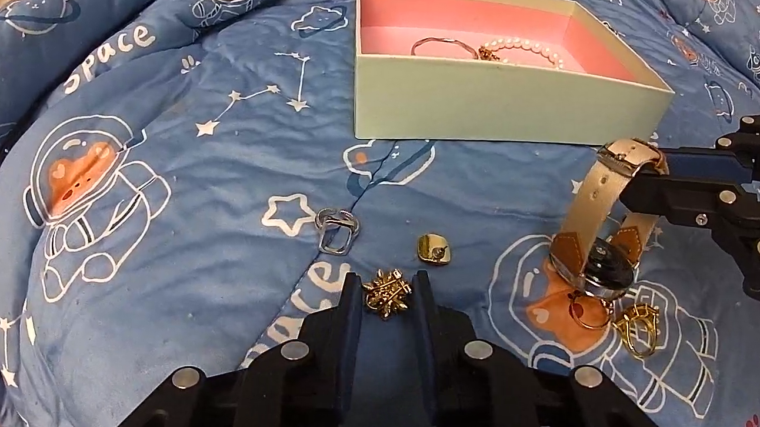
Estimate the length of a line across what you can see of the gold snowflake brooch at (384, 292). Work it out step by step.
Real size ≈ 1.6 cm
Endpoints: (373, 277), (400, 313)
Size in the image = √((400 − 373)² + (313 − 277)²) = 45 px
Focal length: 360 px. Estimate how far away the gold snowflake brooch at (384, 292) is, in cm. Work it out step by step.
Distance = focal length × real size ÷ size in the image = 360 × 1.6 ÷ 45 = 12.8 cm
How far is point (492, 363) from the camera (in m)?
0.073
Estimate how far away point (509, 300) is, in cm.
12.9
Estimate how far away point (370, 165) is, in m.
0.175
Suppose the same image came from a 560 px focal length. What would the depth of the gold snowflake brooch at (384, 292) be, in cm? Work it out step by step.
Distance = focal length × real size ÷ size in the image = 560 × 1.6 ÷ 45 = 19.9 cm
